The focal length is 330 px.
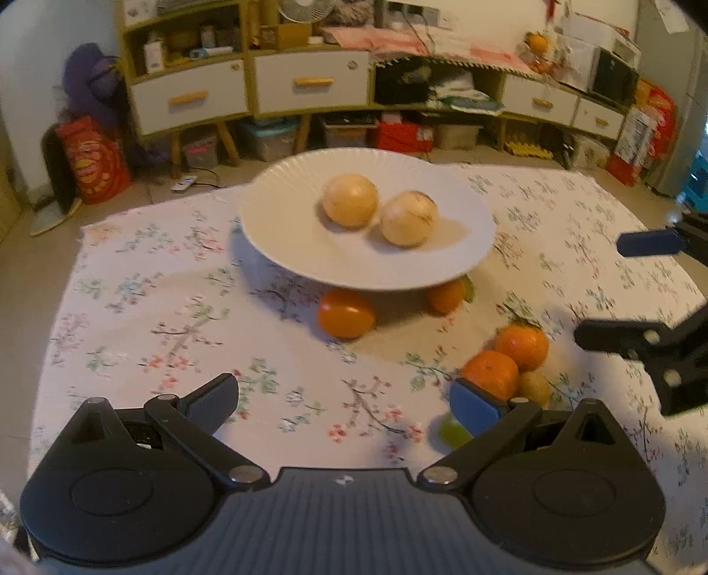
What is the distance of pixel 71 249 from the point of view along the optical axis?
0.780 metres

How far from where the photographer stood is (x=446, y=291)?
0.226 metres

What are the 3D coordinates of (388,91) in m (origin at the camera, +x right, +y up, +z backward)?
(0.147, 0.696, -0.920)

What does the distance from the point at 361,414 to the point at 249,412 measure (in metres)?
0.066

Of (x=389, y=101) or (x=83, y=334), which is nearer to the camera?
(x=83, y=334)

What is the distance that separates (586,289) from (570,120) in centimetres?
142.4

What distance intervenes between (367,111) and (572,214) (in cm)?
89.1

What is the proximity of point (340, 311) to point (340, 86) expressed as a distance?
963 mm

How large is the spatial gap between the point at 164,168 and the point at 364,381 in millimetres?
1142

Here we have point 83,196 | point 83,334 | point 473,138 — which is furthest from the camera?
point 473,138

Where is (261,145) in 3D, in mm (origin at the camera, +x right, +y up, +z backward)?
(-280, 536, -1010)

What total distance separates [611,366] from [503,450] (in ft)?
0.719

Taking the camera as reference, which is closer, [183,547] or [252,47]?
[183,547]

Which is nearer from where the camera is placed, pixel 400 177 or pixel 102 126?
pixel 400 177

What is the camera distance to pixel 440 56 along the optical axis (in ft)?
2.766

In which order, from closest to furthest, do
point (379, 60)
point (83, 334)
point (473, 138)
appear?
point (83, 334)
point (379, 60)
point (473, 138)

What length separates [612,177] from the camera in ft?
4.186

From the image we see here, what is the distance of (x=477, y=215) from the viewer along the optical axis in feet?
0.857

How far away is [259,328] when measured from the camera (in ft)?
0.730

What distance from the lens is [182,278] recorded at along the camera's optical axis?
0.246 m

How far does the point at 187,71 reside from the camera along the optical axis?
71.0 cm

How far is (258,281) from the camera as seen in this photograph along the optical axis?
24.8 centimetres

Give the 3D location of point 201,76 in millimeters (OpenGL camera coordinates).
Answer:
(-422, 670, -736)
